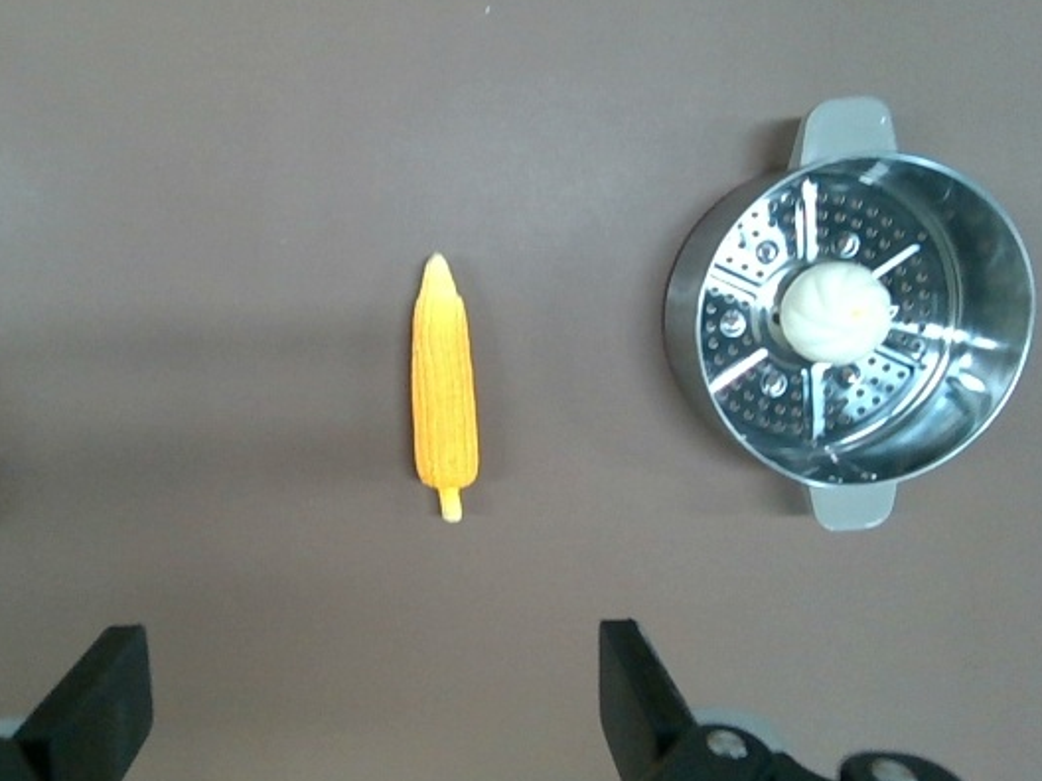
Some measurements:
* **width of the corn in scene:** 4.8 cm.
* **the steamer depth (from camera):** 57.8 cm.
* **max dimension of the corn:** 21.3 cm.
